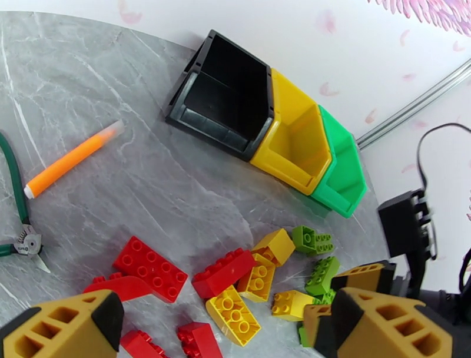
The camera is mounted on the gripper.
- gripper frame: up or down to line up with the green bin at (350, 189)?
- To aim directly at the green bin at (350, 189), the end effector must shift, in its own frame, down.
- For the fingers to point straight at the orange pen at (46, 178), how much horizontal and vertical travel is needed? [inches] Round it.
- The move is 7 in to the left and 0 in up.
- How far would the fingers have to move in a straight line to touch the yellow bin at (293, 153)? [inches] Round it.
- approx 15 in
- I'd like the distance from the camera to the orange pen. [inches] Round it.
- 7 in, roughly.
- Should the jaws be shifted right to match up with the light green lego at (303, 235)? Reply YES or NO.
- YES
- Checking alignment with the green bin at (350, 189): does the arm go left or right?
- The green bin at (350, 189)? right.
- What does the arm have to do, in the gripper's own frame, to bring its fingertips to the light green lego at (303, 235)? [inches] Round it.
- Using the gripper's own axes, the move from the fingertips to the light green lego at (303, 235) is 4 in to the right, 5 in down and 8 in forward.
